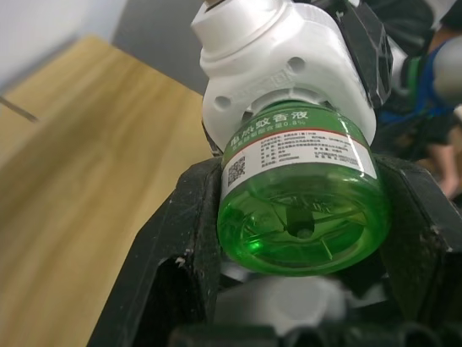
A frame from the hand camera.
1. Any idea how wide the green liquid bottle is? [inches] Reply in plain English.
1.4 inches, roughly.
2. Give me the range from the camera to the green liquid bottle. [inches] Reply in plain English.
Depth: 2.9 inches.
